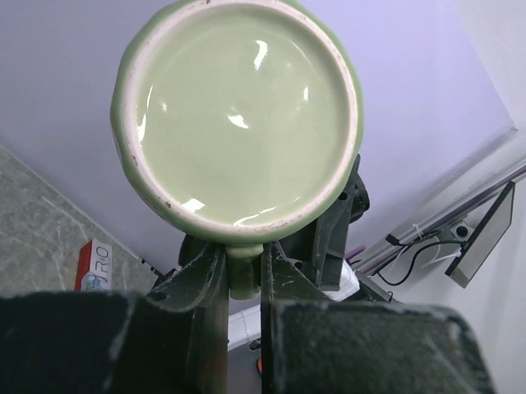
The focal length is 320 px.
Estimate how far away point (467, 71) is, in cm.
67.8
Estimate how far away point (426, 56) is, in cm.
66.5
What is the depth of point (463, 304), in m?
0.971
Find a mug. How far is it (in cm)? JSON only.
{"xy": [236, 116], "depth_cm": 10.5}
